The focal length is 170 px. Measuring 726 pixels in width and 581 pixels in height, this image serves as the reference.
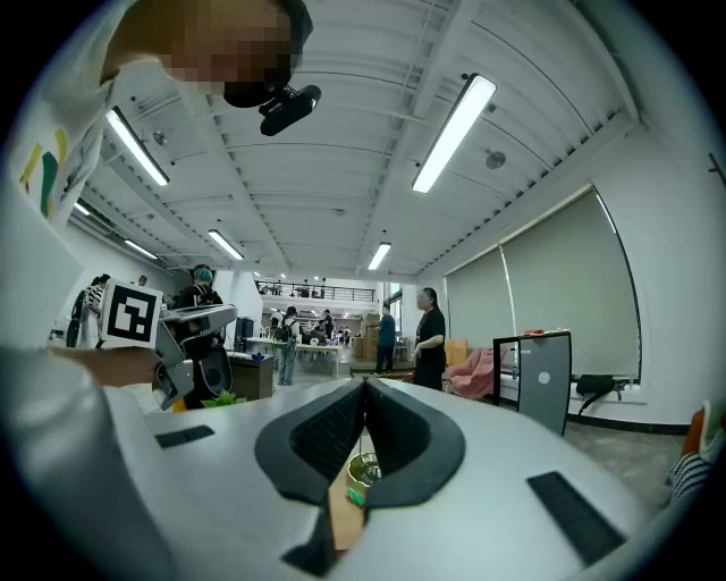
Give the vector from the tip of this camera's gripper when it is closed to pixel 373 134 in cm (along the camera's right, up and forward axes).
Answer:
(8.5, 157.9, 120.5)

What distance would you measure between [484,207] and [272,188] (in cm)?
307.3

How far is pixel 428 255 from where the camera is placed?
3893mm

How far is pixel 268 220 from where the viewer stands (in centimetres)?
264.5

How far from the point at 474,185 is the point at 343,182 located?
5.552ft

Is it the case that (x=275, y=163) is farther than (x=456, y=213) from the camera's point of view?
No

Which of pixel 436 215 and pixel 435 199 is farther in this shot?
pixel 436 215

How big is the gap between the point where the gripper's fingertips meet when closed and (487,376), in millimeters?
2578

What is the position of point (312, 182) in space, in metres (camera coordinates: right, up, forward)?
(-0.674, 1.396, 1.907)

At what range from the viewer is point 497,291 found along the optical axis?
260.1 centimetres

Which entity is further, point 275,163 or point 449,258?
point 449,258

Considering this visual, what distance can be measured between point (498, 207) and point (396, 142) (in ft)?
6.109

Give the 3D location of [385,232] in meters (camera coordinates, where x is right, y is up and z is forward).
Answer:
(0.355, 1.100, 3.026)

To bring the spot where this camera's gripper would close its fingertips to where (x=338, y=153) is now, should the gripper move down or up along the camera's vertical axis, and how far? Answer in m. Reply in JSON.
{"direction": "up", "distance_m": 1.534}

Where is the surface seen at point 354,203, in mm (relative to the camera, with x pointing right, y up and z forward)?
(-163, 1288, 2329)

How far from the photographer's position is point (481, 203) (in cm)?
207.4

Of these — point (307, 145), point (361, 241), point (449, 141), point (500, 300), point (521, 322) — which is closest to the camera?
point (449, 141)

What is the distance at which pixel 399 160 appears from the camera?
1486 mm

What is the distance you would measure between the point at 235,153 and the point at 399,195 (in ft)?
6.922

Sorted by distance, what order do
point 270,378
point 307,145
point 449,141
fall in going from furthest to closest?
point 270,378 > point 307,145 > point 449,141

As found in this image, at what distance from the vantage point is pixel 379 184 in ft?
6.435

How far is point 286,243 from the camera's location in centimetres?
343.4

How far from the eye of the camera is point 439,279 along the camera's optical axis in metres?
4.171

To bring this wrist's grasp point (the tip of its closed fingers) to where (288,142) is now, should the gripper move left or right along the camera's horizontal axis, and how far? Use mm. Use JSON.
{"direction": "left", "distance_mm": 785}

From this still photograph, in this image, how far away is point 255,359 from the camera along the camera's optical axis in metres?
1.537

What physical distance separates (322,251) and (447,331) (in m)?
3.541

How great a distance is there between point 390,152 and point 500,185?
1.510 metres
